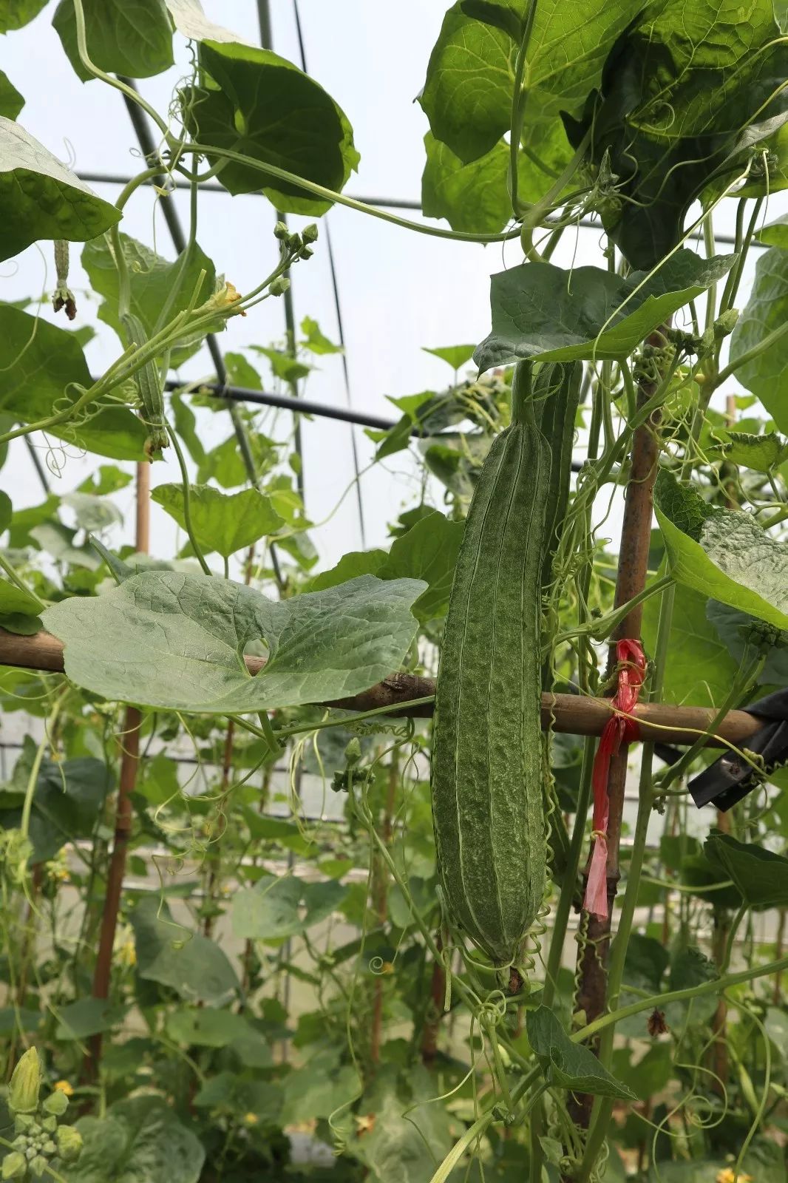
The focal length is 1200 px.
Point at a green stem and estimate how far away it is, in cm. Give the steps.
Pixel: (342, 198)
Opposite edges: (186, 146), (517, 236)
Size in the image = sqrt((517 - 186)^2 + (236 - 146)^2) = 343 px
True size ≈ 20.3 cm
Distance from the camera = focal length * true size / size in the image = 1200 * 20.3 / 343 = 71.0 cm
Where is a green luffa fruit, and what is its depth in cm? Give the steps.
Pixel: (498, 680)
Opposite edges: (480, 946), (527, 364)
Size in the image = sqrt((527 - 480)^2 + (946 - 364)^2) = 584 px
True size ≈ 30.1 cm
Distance from the camera = focal length * true size / size in the image = 1200 * 30.1 / 584 = 61.8 cm
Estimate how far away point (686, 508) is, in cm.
61.7
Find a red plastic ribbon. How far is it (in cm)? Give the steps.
Pixel: (602, 766)
Opposite edges: (591, 912), (630, 642)
Size in the image = sqrt((630 - 591)^2 + (912 - 642)^2) = 273 px
True size ≈ 15.5 cm
Distance from the camera = focal length * true size / size in the image = 1200 * 15.5 / 273 = 68.1 cm
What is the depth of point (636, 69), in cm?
67.6
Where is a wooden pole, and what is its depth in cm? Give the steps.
Pixel: (122, 812)
Opposite edges: (94, 1076), (145, 461)
Size in the image = sqrt((145 - 94)^2 + (1076 - 461)^2) = 617 px
True size ≈ 57.2 cm
Distance from the camera = focal length * true size / size in the image = 1200 * 57.2 / 617 = 111.2 cm
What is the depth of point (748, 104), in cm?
69.1
